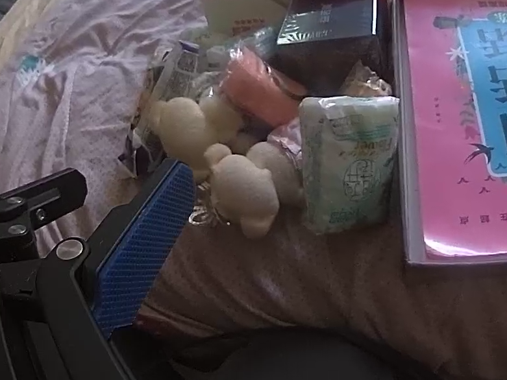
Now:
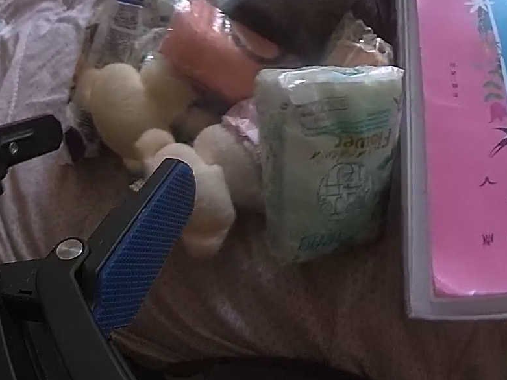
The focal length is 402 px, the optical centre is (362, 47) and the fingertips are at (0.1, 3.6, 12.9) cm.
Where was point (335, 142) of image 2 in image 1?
[355, 145]
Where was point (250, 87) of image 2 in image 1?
[289, 114]
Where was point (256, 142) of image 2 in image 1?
[295, 152]
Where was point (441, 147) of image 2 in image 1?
[427, 157]
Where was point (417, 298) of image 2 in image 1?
[413, 259]
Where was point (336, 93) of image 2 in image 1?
[355, 112]
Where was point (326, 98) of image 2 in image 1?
[349, 115]
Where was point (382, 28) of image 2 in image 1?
[383, 72]
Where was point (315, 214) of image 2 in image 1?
[341, 195]
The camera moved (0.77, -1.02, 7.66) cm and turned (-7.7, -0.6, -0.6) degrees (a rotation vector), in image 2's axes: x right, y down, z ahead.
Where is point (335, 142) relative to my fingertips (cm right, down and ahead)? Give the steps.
In image 1: (355, 145)
Lens distortion: small
Corrected for the turn = (355, 145) rotated by (7.7, 0.6, 0.6) degrees = (359, 89)
Disparity in y = 89 - 142 = -53 px
Pixels from centre = 89 - 47 = 42 px
Depth = (focal length * move down - pixels from centre * move ahead) / disparity = (402 * (-1.02) - 42 * 7.66) / (-53) = (-410.04 - 321.72) / (-53) = -731.76 / (-53) = 13.8 cm
Right of the camera: about -1.0 cm
Down from the camera: about 3.4 cm
Offset = (right, down, depth) - fingertips = (-1.0, 3.4, 13.8) - (0.1, 3.6, 12.9) = (-1.1, -0.2, 0.9) cm
If I closed now, would that point be between the fingertips? maybe
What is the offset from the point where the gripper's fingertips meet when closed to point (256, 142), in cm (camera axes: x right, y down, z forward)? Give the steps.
In image 1: (295, 152)
Lens distortion: small
Corrected for the turn = (295, 152) rotated by (7.7, 0.6, 0.6) degrees = (300, 95)
Disparity in y = 95 - 142 = -47 px
Pixels from centre = 95 - 47 = 48 px
Depth = (focal length * move down - pixels from centre * move ahead) / disparity = (402 * (-1.02) - 48 * 7.66) / (-47) = (-410.04 - 367.68) / (-47) = -777.72 / (-47) = 16.5 cm
Right of the camera: about -4.6 cm
Down from the camera: about 4.1 cm
Offset = (right, down, depth) - fingertips = (-4.6, 4.1, 16.5) - (0.1, 3.6, 12.9) = (-4.7, 0.5, 3.6) cm
If I closed now, would that point be between the fingertips? no
